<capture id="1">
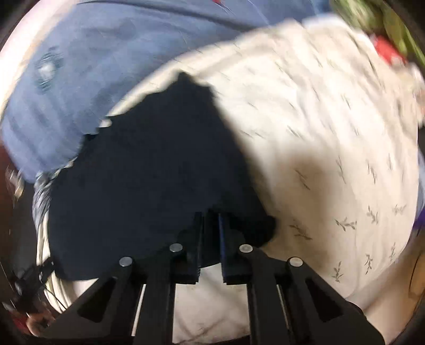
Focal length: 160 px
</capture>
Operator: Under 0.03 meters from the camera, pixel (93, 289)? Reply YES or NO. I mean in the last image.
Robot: NO.
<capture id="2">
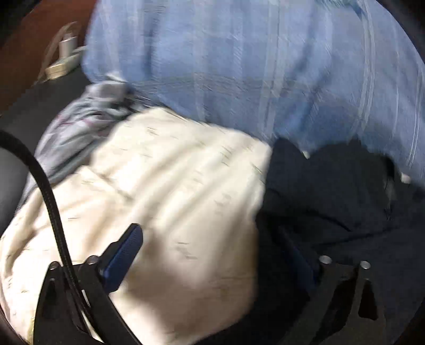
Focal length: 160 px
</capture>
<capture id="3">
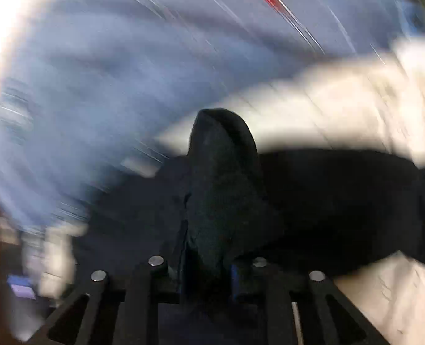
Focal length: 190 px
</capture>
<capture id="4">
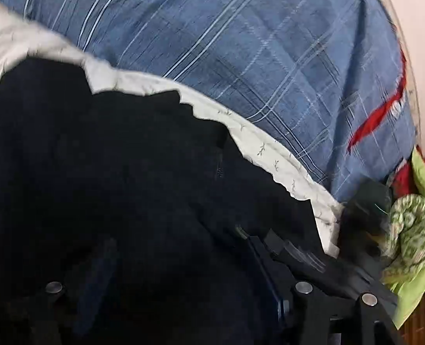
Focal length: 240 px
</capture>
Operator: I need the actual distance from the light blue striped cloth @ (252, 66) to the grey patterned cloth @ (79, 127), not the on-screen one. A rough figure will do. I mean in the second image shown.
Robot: Around 0.25 meters.
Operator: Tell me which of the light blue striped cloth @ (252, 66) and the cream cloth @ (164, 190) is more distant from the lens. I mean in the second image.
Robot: The light blue striped cloth.
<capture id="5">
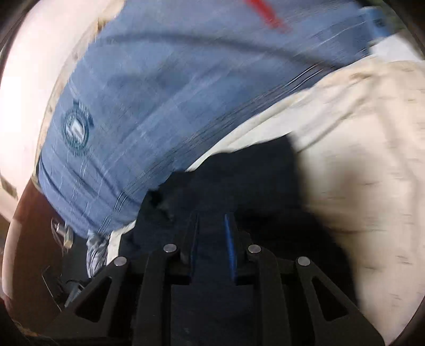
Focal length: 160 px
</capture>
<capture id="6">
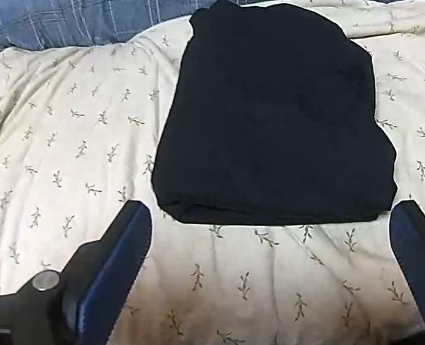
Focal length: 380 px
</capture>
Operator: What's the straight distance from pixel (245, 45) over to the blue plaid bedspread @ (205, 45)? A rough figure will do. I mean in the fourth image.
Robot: Around 0.06 meters.
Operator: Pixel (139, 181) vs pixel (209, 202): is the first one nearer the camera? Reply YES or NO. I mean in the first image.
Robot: NO.
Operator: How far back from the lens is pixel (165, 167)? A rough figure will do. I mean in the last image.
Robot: Around 0.37 meters.
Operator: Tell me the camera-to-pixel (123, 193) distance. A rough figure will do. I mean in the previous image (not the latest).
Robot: Around 0.42 meters.
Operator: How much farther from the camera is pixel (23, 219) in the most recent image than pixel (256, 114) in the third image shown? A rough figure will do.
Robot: 0.16 meters.
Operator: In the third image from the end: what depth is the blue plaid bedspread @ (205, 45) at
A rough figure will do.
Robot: Around 0.28 meters.
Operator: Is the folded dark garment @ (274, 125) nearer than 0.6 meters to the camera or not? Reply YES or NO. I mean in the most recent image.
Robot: YES.
